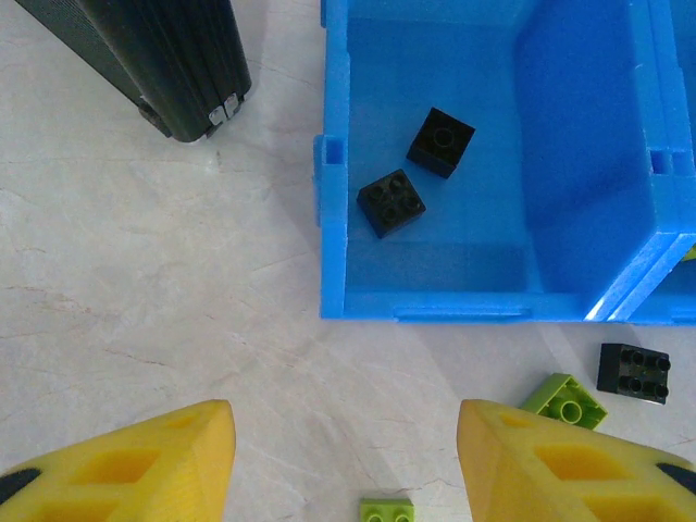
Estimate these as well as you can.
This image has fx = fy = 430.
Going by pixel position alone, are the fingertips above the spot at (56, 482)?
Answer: Yes.
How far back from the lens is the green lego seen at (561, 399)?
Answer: 25.4 cm.
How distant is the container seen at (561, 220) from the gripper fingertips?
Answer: 21.4 cm.
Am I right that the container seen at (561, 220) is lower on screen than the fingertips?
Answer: No.
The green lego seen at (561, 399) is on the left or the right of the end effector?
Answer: Right.
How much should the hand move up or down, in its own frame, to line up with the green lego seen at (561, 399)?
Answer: 11.3 cm down.
